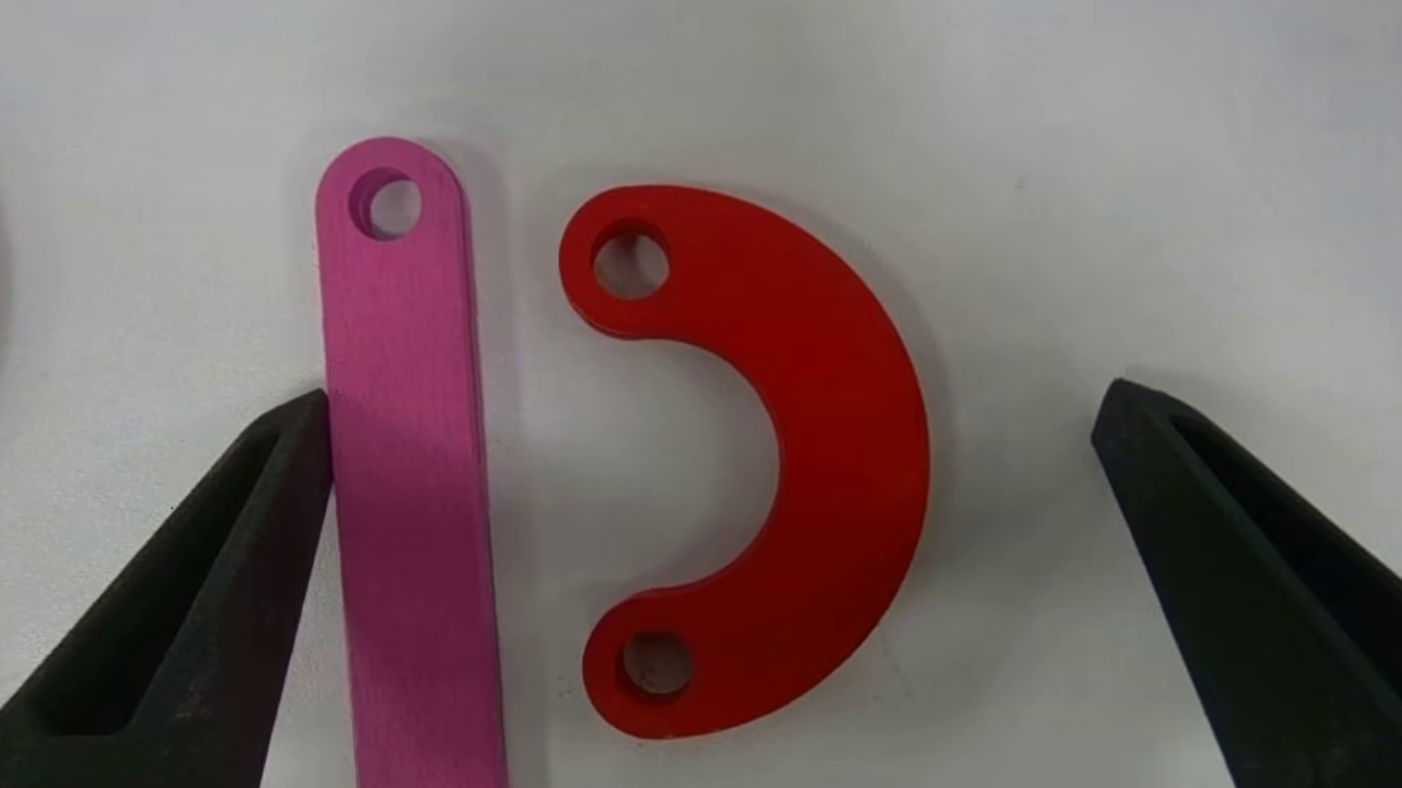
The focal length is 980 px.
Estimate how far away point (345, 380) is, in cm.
12.5
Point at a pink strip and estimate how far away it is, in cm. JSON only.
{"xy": [416, 577], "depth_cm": 12.5}
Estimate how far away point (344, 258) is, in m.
0.125
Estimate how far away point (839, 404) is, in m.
0.120
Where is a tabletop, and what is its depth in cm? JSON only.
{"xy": [1199, 155], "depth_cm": 12.9}
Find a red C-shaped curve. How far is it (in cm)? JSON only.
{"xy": [800, 452], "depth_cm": 12.1}
